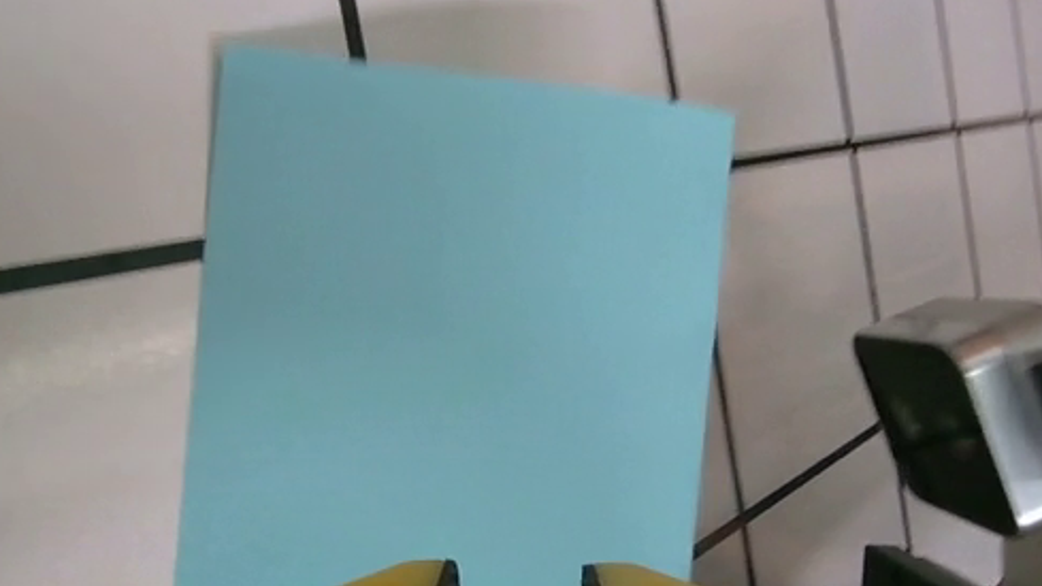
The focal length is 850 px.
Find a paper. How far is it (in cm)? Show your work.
Position in the image: (461, 333)
Opposite edges: (198, 336), (708, 378)
Span in the image = sqrt((708 - 198)**2 + (378 - 336)**2) = 512 px
Real span ~ 9.2 cm
Depth = focal length * real span / span in the image = 850 * 9.2 / 512 = 15.3 cm
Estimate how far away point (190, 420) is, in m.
0.139
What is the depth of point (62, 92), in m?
0.128
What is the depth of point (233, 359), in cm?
14.4
